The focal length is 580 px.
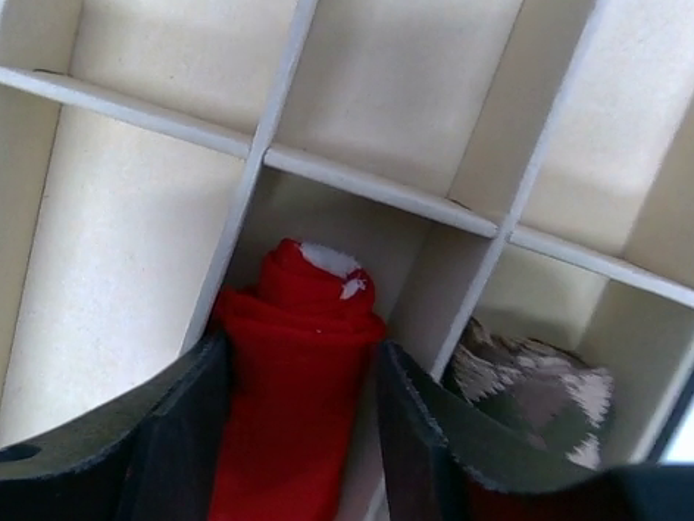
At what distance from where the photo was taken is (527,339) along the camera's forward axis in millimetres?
180

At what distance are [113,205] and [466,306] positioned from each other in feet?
0.340

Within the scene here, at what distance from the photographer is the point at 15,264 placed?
6.12 inches

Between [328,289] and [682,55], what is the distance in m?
0.125

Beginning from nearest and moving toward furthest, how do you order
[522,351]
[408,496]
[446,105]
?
[408,496], [522,351], [446,105]

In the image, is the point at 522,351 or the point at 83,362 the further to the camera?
the point at 83,362

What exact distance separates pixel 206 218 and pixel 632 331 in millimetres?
129

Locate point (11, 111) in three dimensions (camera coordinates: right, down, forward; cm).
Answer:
(-7.6, -3.4, 12.8)

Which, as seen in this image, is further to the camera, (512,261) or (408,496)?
(512,261)

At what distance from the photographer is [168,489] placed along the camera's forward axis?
0.303 ft

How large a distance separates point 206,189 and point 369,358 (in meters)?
0.068

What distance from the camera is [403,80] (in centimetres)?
16.5

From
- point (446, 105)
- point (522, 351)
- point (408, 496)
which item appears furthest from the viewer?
point (446, 105)

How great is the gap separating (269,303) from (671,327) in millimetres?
106

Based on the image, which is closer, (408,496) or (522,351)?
(408,496)

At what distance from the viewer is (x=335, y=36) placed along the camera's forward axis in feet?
0.525

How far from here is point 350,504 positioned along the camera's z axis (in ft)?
0.515

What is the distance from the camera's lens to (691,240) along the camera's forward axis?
158 mm

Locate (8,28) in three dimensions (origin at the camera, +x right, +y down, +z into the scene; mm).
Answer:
(-70, -48, 117)

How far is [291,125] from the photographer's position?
16.4 cm

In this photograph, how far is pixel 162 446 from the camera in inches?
3.47

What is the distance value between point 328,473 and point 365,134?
0.310 ft

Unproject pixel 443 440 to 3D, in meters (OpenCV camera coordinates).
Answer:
(0.014, 0.026, 0.083)
